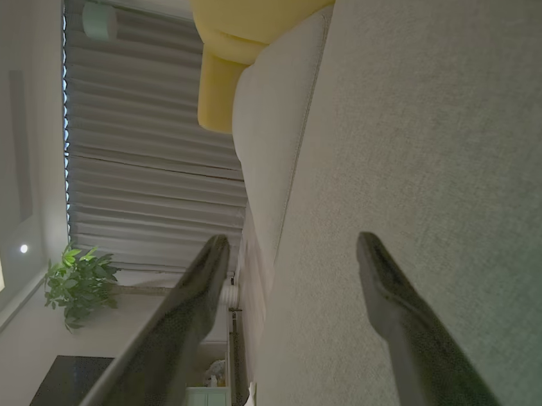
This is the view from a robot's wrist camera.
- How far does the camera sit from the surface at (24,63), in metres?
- Approx. 3.118 m.
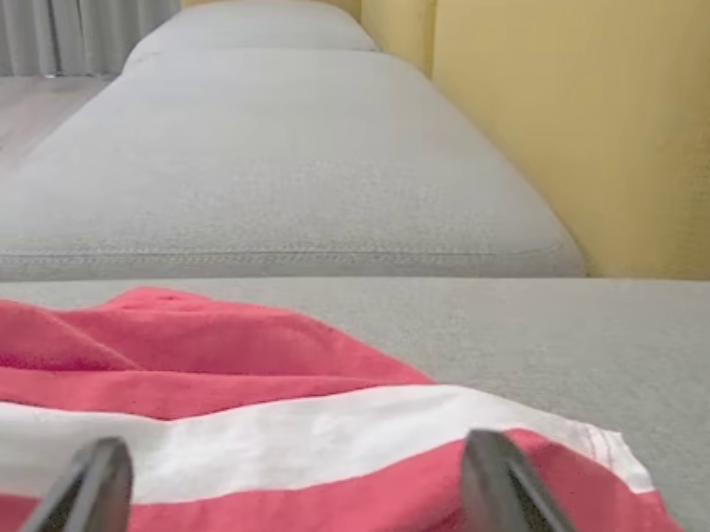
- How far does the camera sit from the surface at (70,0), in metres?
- Approx. 3.576 m.
